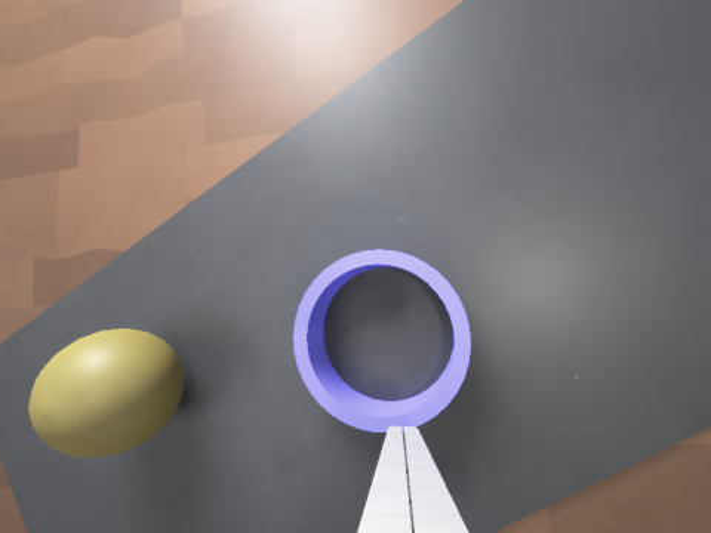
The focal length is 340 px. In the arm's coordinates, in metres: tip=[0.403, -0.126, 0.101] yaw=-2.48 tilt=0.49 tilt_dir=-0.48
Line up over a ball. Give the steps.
Ball: pixel (105, 393)
Spot straight below the gripper: (421, 372)
Error right in the image ≈ -0.145 m
Error up in the image ≈ -0.006 m
Image right, in the arm's axes = (cos(yaw), sin(yaw)) = (cos(-2.48), sin(-2.48)) = (-0.789, -0.614)
Image up, in the arm's axes = (-sin(yaw), cos(yaw)) = (0.614, -0.789)
Move = error right × image right + error up × image up = -0.145 × (-0.789, -0.614) + (-0.006) × (0.614, -0.789) = (0.111, 0.094) m
Goal = tip + move = (0.403, -0.126) + (0.111, 0.094) = (0.514, -0.032) m
Distance to move = √(0.111² + 0.094²) = 0.145 m
Lined up already (within 0.02 m)? 0.145 ≥ 0.02, so no
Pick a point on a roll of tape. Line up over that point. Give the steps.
Roll of tape: pixel (329, 379)
Spot straight below the gripper: (421, 372)
Error right in the image ≈ -0.049 m
Error up in the image ≈ -0.004 m
Image right, in the arm's axes = (cos(yaw), sin(yaw)) = (cos(-2.48), sin(-2.48)) = (-0.789, -0.614)
Image up, in the arm's axes = (-sin(yaw), cos(yaw)) = (0.614, -0.789)
Move = error right × image right + error up × image up = -0.049 × (-0.789, -0.614) + (-0.004) × (0.614, -0.789) = (0.036, 0.033) m
Goal = tip + move = (0.403, -0.126) + (0.036, 0.033) = (0.439, -0.093) m
Distance to move = √(0.036² + 0.033²) = 0.049 m
Lined up already (within 0.02 m)? 0.049 ≥ 0.02, so no
